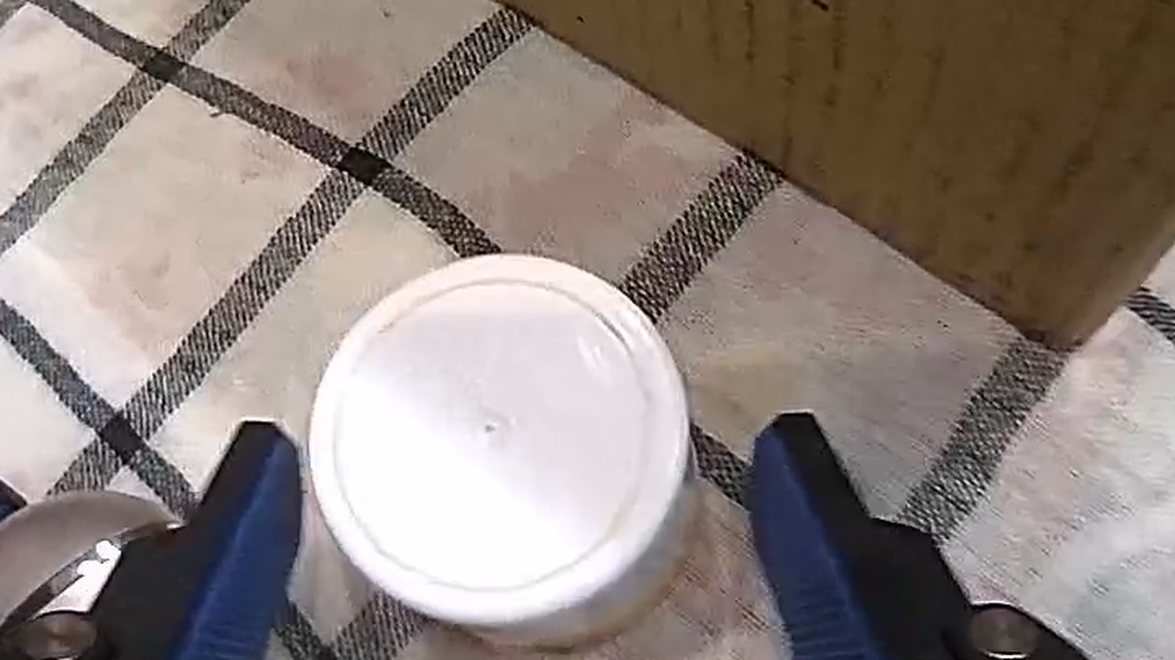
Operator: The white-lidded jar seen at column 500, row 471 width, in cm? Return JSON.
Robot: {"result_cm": 4.1}
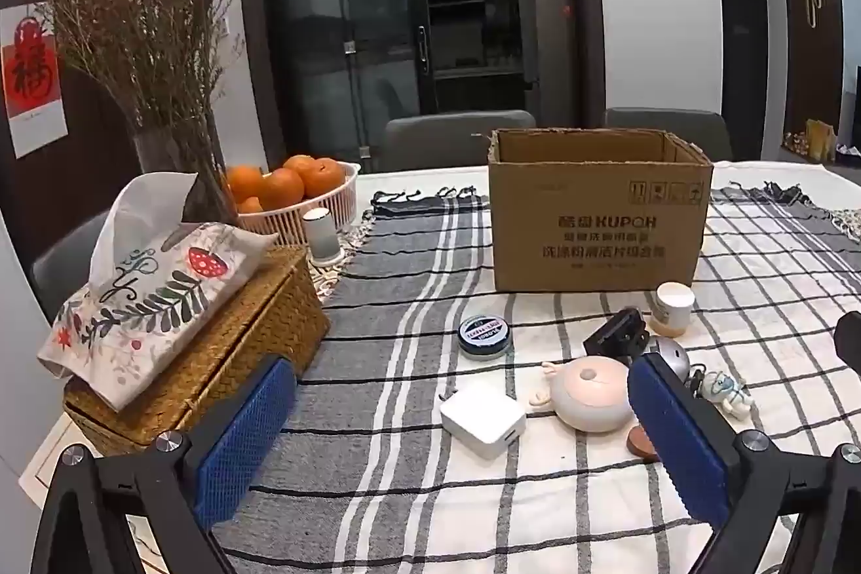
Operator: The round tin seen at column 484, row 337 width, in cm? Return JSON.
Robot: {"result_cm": 4.9}
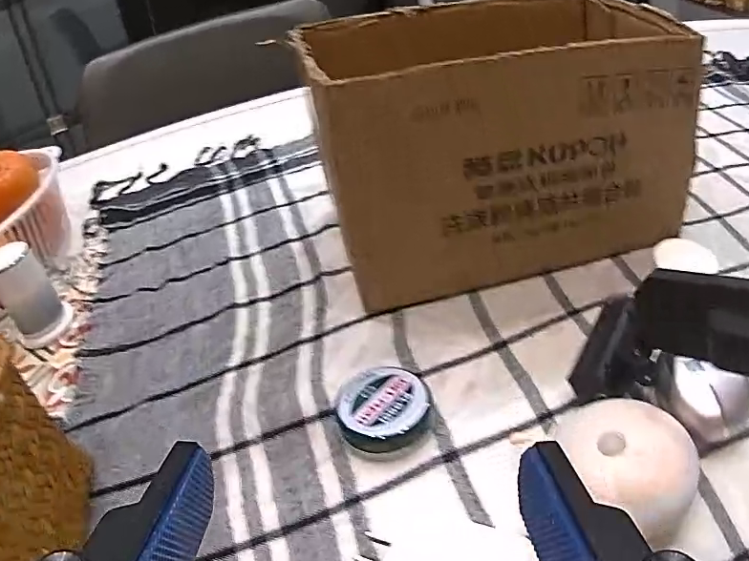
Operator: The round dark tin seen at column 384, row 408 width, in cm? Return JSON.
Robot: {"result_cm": 4.8}
